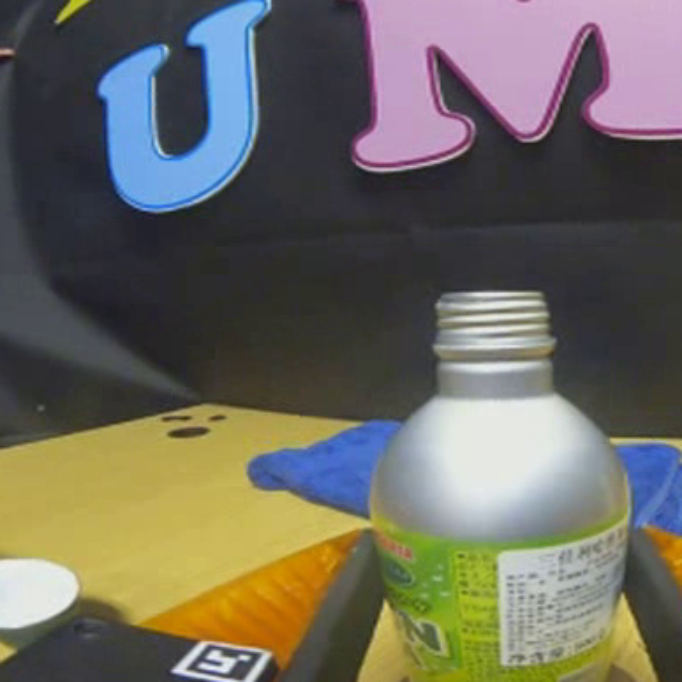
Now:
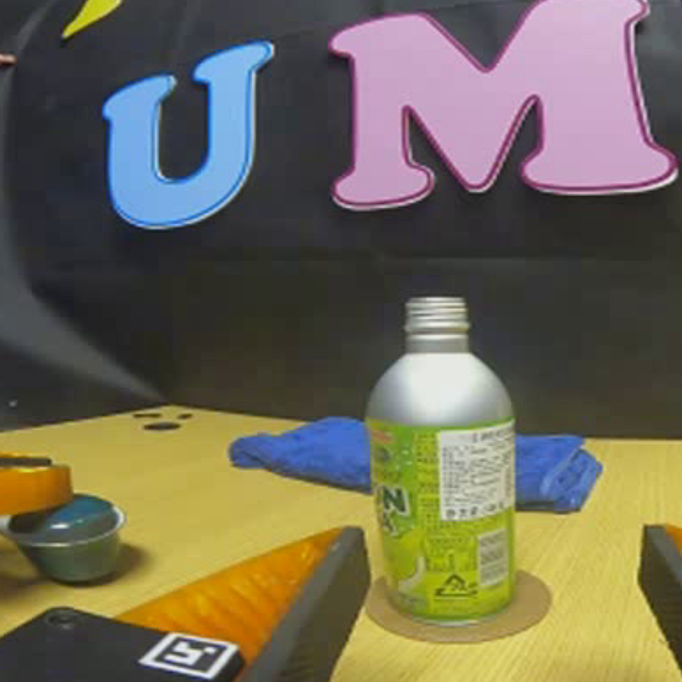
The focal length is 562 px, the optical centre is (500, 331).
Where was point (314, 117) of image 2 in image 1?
[323, 69]
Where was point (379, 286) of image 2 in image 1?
[422, 263]
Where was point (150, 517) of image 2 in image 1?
[160, 556]
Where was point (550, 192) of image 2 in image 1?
[625, 138]
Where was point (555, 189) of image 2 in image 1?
[631, 133]
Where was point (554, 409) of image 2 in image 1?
[645, 408]
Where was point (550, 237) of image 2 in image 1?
[630, 195]
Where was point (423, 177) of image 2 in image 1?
[461, 127]
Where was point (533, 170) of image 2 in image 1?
[599, 111]
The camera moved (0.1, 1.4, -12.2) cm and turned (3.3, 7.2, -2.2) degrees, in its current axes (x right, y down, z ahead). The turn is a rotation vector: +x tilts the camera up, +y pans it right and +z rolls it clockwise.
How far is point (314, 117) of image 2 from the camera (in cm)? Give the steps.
Match in image 1: (323, 69)
Lens distortion: too large to triangulate
Depth by eye ≈ 58.7 cm
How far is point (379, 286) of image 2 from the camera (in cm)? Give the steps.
Match in image 1: (422, 263)
Lens distortion: too large to triangulate
Depth by eye ≈ 62.1 cm
